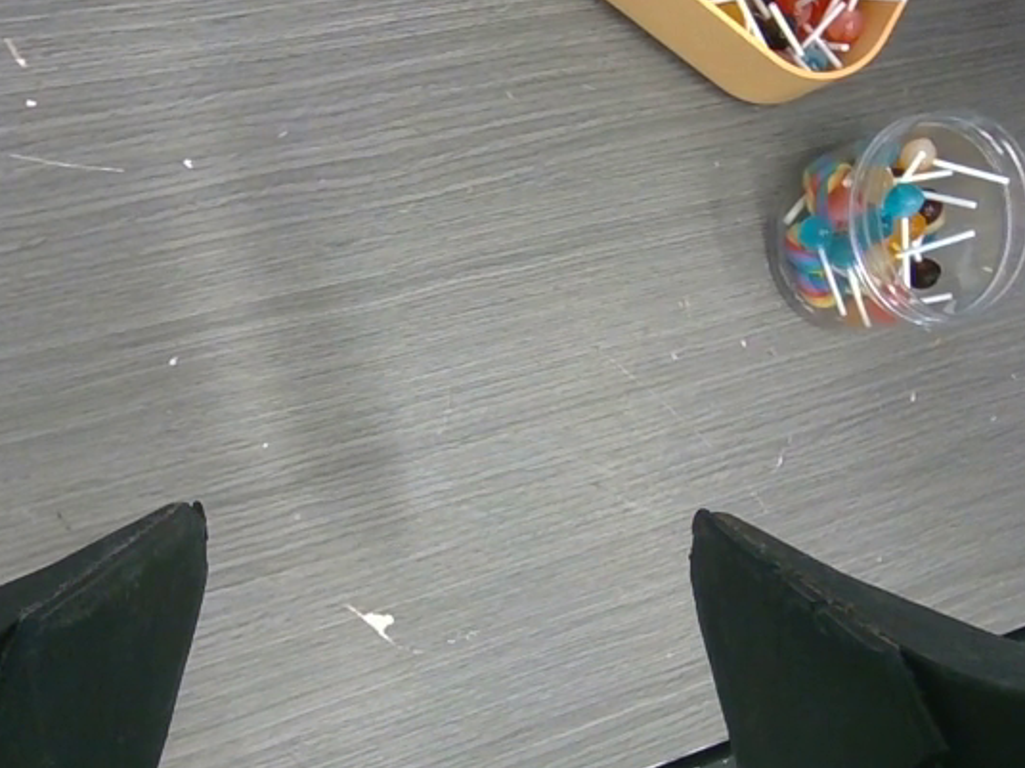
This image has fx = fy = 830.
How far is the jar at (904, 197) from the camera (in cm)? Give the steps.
Actual size ≈ 8.1 cm
Endpoints: (904, 119), (904, 323)
Size in the image = 323 - 119 = 204 px
Distance from the camera = focal length * actual size / size in the image = 830 * 8.1 / 204 = 33.0 cm
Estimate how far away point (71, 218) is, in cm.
29.5
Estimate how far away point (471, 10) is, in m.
0.329
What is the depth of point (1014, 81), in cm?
39.8
